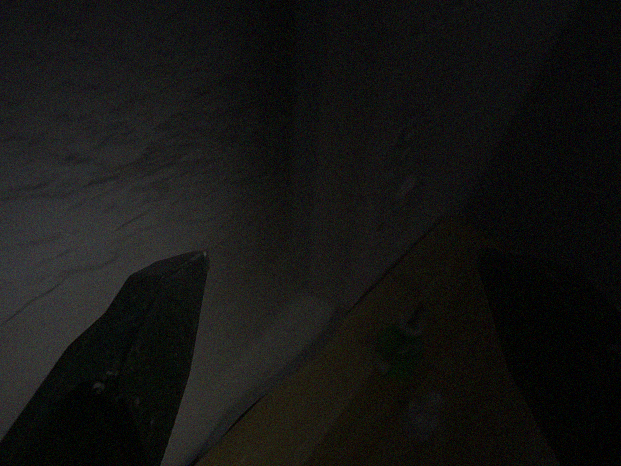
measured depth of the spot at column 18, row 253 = 8.6 centimeters
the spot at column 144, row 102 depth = 9.0 centimeters
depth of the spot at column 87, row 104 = 8.1 centimeters
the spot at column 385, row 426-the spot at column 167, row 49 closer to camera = the spot at column 167, row 49
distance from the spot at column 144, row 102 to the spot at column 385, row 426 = 30.5 centimeters
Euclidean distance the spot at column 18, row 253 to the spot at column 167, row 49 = 5.5 centimeters
